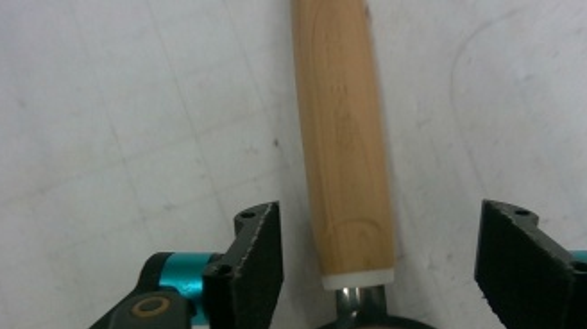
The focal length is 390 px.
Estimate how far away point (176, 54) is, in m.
0.13
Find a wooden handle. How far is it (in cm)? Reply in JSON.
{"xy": [335, 72], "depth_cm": 10.9}
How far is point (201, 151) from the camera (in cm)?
12.4
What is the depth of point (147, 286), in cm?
7.1
